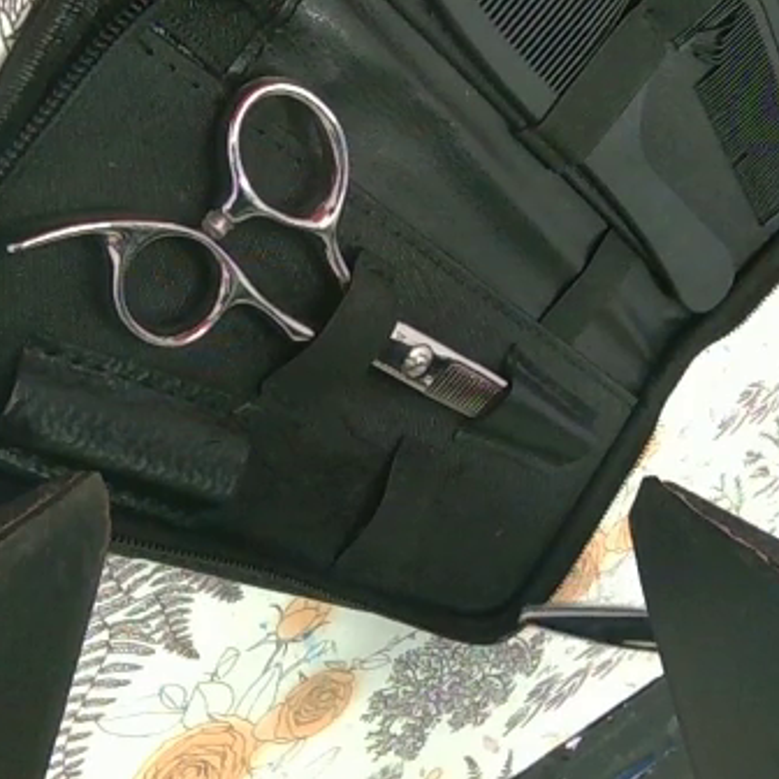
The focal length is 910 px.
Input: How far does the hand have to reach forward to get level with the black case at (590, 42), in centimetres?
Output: 10.3 cm
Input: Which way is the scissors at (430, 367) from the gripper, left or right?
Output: right
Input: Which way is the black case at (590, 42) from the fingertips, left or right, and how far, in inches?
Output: 1.8 in to the right
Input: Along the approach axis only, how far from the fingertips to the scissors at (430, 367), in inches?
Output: 2.5 in
